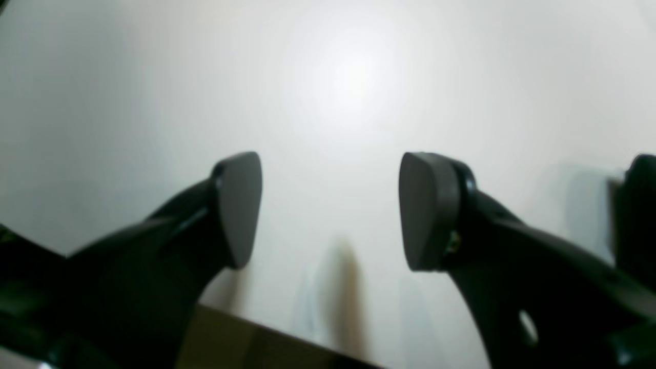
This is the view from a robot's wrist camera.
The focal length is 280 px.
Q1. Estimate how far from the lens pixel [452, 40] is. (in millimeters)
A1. 200 millimetres

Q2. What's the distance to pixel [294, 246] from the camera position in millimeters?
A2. 180 millimetres

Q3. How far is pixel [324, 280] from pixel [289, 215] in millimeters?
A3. 47 millimetres

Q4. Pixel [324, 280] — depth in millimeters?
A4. 178 millimetres

